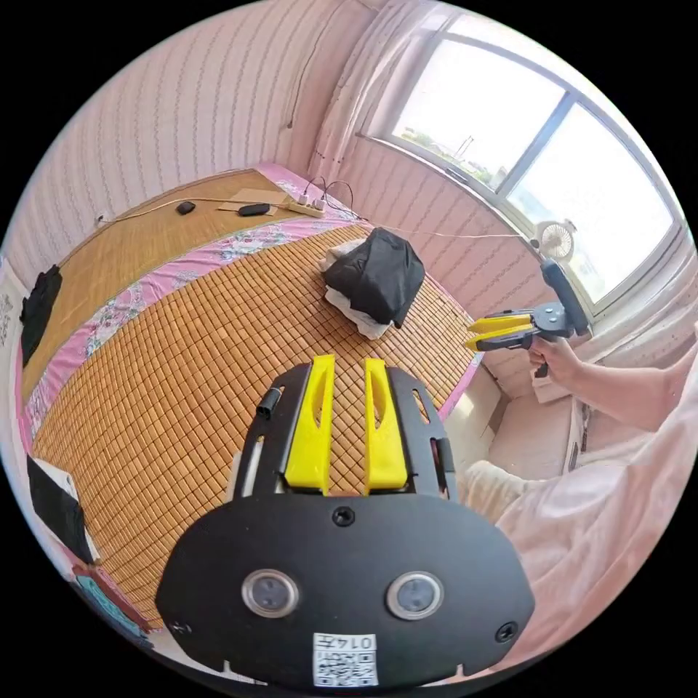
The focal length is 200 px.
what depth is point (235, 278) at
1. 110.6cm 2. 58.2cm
2
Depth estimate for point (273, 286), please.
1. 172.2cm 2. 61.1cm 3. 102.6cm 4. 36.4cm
2
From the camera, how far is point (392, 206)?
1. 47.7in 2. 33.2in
1
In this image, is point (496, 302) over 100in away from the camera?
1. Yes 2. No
2
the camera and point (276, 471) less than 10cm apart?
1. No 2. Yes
2
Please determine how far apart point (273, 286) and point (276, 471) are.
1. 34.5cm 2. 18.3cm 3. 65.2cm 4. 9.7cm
3
